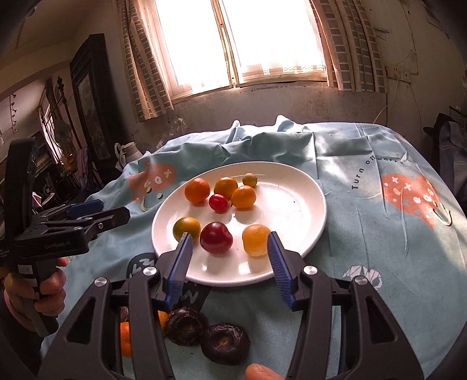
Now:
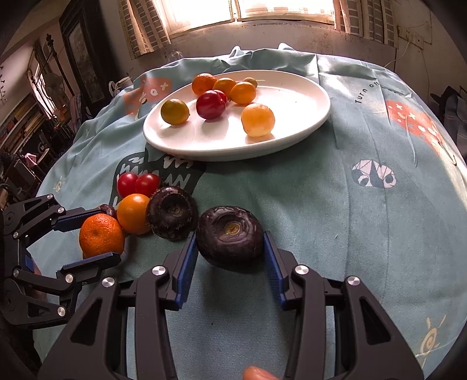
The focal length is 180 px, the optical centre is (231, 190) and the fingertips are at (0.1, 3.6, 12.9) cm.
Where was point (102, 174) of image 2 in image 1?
[115, 267]
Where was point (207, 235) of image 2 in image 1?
[207, 346]
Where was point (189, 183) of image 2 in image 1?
[198, 300]
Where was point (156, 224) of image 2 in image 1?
[175, 338]
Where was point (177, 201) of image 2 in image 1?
[190, 321]
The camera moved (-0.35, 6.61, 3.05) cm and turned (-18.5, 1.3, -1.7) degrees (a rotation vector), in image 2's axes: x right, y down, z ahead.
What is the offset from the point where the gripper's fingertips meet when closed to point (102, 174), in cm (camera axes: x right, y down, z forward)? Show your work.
In image 1: (115, 267)
Lens distortion: too large to triangulate
Depth by eye ~ 21.7 cm
Right of the camera ~ -19.2 cm
Down from the camera ~ -2.4 cm
From the fingertips = (right, down, depth) - fingertips = (-19.2, -2.4, 21.7) - (0.1, 3.6, 12.9) = (-19.3, -6.0, 8.8) cm
Would closing now pinch that exact spot? no
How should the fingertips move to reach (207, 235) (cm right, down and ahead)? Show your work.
In image 1: (207, 346)
Lens distortion: too large to triangulate
Depth by eye ~ 11.0 cm
Right of the camera = (x - centre x) * depth / focal length = (207 - 231) * 11.0 / 180 = -1.5 cm
Down from the camera = (y - centre y) * depth / focal length = (235 - 190) * 11.0 / 180 = 2.8 cm
From the fingertips = (right, down, depth) - fingertips = (-1.5, 2.8, 11.0) - (0.1, 3.6, 12.9) = (-1.6, -0.8, -1.9) cm
Would closing now pinch that exact spot? maybe
